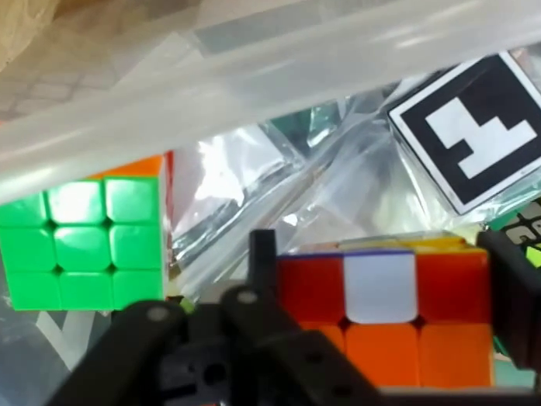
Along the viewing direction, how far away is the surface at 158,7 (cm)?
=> 28.5 cm.
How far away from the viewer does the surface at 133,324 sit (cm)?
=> 11.2 cm.
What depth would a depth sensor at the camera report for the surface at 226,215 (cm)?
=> 25.0 cm.
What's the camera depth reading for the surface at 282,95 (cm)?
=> 12.4 cm.
